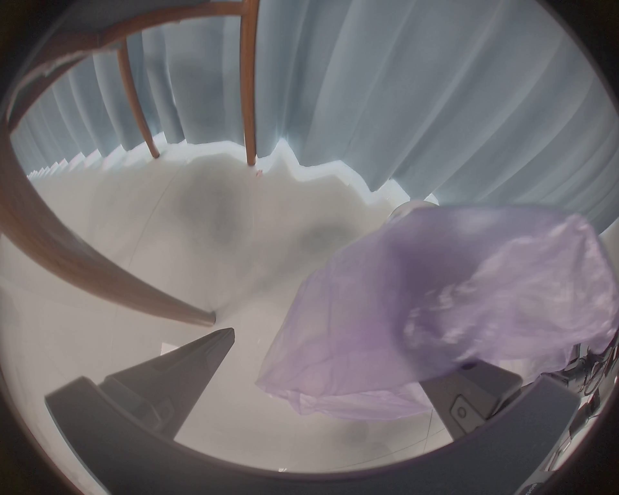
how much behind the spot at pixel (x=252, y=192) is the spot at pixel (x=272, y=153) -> 7.0 centimeters
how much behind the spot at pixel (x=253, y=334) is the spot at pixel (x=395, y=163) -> 7.6 centimeters
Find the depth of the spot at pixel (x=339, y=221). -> 43.8 centimeters
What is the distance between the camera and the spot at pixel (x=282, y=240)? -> 38.3 centimeters
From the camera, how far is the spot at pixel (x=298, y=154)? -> 43.5 centimeters
